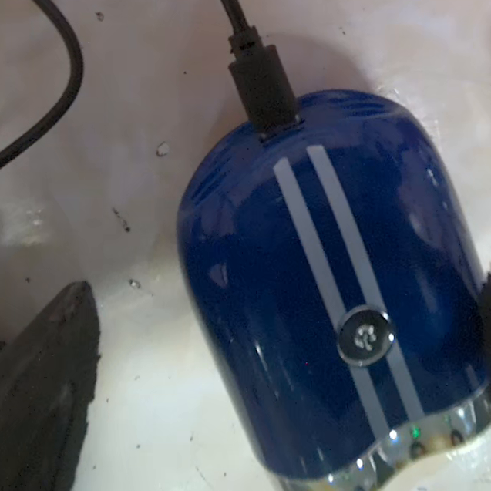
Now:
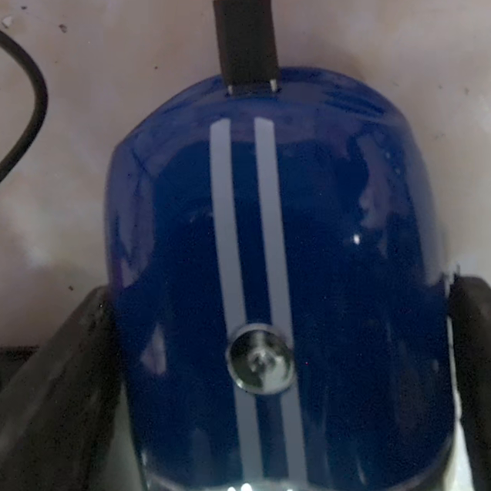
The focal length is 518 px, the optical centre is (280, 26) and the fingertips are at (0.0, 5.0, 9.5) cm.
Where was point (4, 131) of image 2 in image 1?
out of view
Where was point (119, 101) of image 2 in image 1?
[140, 99]
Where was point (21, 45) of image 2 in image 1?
[69, 24]
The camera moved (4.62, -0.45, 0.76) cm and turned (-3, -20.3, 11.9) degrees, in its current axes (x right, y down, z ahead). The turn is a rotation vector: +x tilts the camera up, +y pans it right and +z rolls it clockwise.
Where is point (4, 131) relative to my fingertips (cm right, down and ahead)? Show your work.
Match in image 1: out of view, so can't triangulate
Depth ≈ 11.2 cm
Right of the camera ≈ -6.0 cm
Down from the camera ≈ 2.1 cm
Offset = (right, down, depth) - fingertips = (-6.0, 2.1, 11.2) - (0.0, 5.0, 9.5) = (-6.0, -2.9, 1.7) cm
Between the fingers? no
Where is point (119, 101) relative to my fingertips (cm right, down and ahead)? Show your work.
Match in image 1: (140, 99)
Lens distortion: small
With the camera's turn undone = (140, 99) rotated by (3, 20.3, -11.9) degrees = (341, 77)
Disparity in x = 341 - 119 = 222 px
Pixels from centre = 341 - 280 = 61 px
Depth = (focal length * move right - pixels from centre * move ahead) / disparity = (518 * 4.62 - 61 * 0.76) / 222 = (2393.16 - 46.36) / 222 = 2346.8 / 222 = 10.6 cm
Right of the camera = (x - centre x) * depth / focal length = (119 - 280) * 10.6 / 518 = -3.3 cm
Down from the camera = (y - centre y) * depth / focal length = (101 - 26) * 10.6 / 518 = 1.5 cm
Offset = (right, down, depth) - fingertips = (-3.3, 1.5, 10.6) - (0.0, 5.0, 9.5) = (-3.3, -3.5, 1.1) cm
Between the fingers? no
